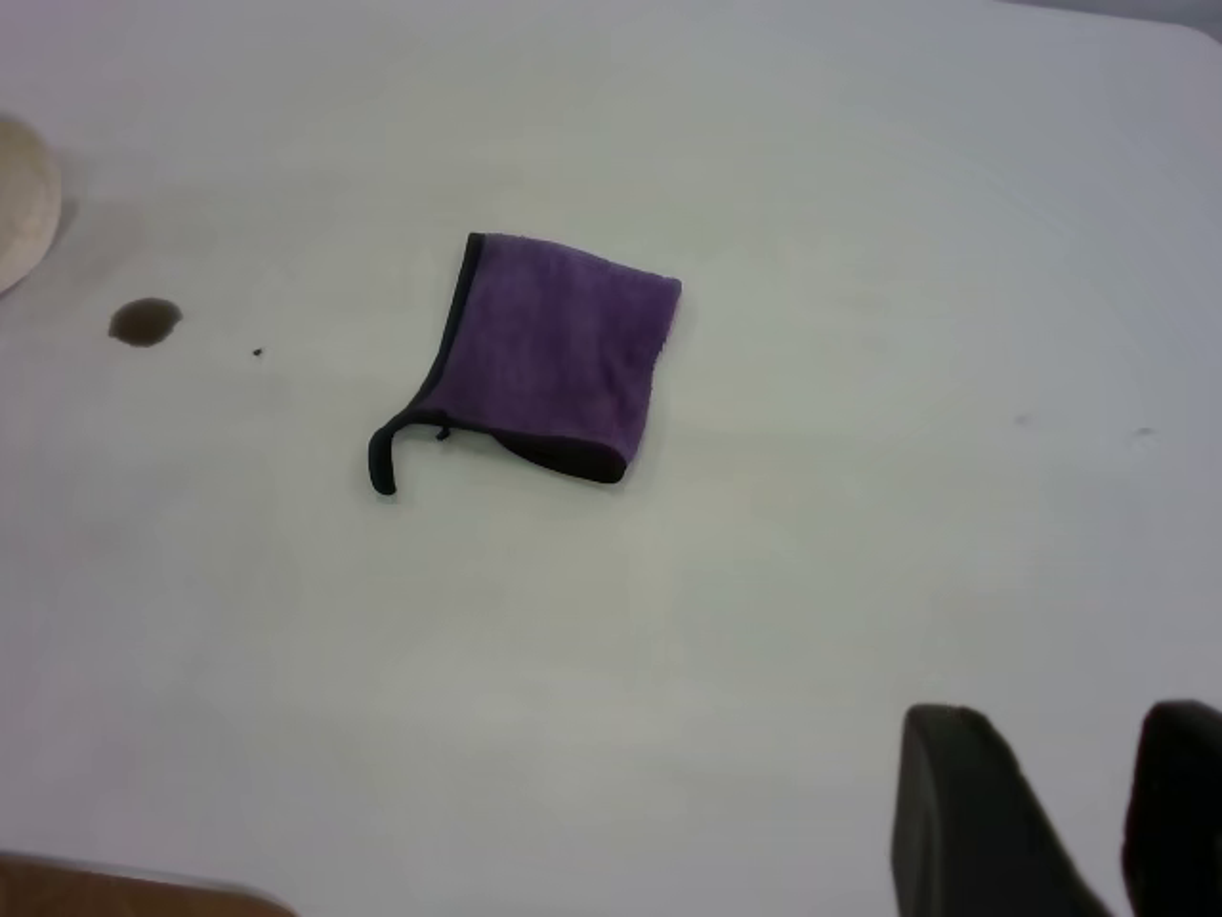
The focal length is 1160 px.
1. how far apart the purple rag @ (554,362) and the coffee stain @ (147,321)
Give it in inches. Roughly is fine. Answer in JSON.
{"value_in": 8}
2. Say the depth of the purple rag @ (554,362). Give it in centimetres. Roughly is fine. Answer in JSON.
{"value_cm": 57}
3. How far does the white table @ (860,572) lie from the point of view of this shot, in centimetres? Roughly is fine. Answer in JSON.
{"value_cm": 52}
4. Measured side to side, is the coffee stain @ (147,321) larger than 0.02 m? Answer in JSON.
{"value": true}
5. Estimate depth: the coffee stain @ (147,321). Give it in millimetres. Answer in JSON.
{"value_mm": 580}
